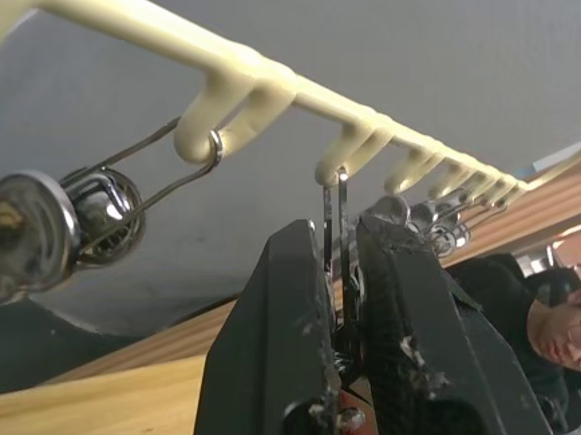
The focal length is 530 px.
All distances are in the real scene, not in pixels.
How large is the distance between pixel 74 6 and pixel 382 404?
6.5 cm

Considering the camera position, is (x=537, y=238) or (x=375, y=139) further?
(x=537, y=238)

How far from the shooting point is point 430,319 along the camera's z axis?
6.8 cm

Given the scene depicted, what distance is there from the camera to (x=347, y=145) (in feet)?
0.358

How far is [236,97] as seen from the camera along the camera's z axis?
8.5 centimetres

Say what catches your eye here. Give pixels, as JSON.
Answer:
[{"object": "person", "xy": [577, 331]}]

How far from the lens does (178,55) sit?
73mm

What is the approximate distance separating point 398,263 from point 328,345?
18mm

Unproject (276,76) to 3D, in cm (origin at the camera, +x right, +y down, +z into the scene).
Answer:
(-0.3, -2.4, 8.9)

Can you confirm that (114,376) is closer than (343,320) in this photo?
No

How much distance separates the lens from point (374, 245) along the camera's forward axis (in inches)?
3.21

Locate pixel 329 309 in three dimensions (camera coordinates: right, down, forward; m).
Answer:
(0.005, 0.013, 0.073)

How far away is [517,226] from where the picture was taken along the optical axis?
1.434 feet

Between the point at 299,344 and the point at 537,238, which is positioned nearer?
the point at 299,344

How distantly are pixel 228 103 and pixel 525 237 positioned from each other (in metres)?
0.413

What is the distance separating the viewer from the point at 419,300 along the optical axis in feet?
0.230

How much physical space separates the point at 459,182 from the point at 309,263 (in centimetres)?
9.0

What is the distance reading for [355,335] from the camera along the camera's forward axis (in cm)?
8.0
